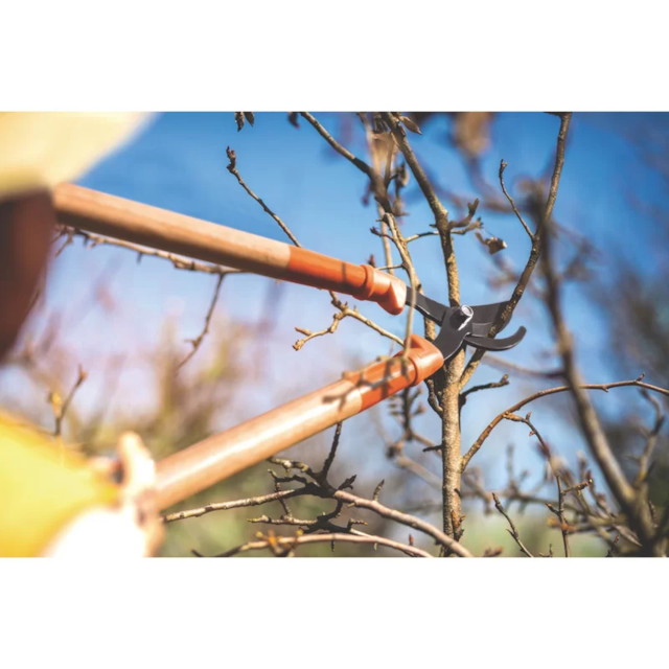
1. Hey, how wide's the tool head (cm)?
7.4 centimeters
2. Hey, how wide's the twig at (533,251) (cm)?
1.2 centimeters
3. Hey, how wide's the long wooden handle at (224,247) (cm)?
3.9 centimeters
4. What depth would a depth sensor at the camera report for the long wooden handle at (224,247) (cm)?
71.6 centimeters
